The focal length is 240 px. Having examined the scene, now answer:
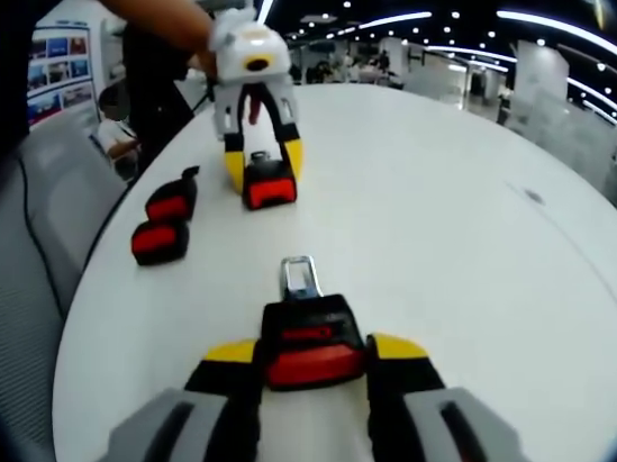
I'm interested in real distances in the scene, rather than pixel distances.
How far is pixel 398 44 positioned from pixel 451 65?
134.1cm

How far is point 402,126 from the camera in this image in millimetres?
477

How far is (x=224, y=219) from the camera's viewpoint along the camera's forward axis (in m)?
0.22

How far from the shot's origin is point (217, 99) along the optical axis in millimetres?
218

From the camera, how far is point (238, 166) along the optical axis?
9.30 inches

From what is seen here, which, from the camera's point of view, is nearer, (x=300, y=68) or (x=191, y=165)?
(x=191, y=165)

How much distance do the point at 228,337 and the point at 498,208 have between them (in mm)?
319

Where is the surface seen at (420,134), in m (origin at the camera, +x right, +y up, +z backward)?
(0.241, 0.208, -0.437)

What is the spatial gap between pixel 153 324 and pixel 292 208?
0.16 meters

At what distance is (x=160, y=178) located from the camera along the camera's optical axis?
1.078ft

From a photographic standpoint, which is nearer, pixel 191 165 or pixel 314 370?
pixel 314 370

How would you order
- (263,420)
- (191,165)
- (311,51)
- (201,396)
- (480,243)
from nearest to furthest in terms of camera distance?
(201,396) < (263,420) < (480,243) < (191,165) < (311,51)

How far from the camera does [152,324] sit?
0.433 feet

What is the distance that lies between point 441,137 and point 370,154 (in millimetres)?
230

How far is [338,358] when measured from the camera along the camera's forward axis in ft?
0.31

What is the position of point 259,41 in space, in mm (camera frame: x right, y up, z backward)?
(-45, 178, -165)

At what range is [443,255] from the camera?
17.4 centimetres

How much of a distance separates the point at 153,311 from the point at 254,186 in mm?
140

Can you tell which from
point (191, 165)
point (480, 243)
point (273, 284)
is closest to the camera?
point (273, 284)

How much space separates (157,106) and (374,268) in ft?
3.70

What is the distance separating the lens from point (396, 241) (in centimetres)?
19.1

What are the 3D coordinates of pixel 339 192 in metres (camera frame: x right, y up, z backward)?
(0.034, 0.042, -0.254)
